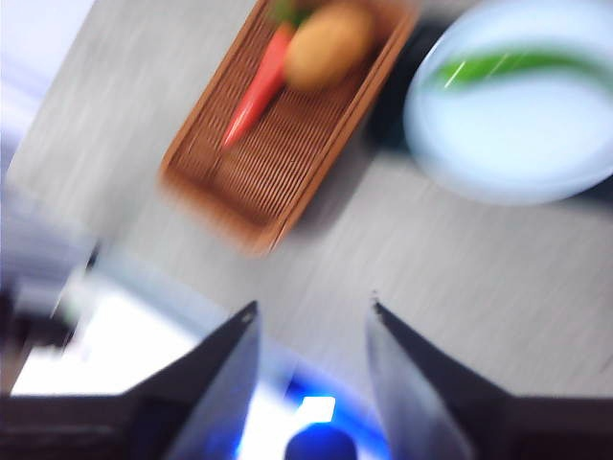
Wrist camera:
Along the gripper frame's vertical axis, how far is the orange-red carrot from where the gripper points? Answer: 0.052 m up.
The orange-red carrot right of the gripper? Answer: No.
If the end effector travels 0.98 m straight along where it's pointed, does it stop short of the orange-red carrot? Answer: No.
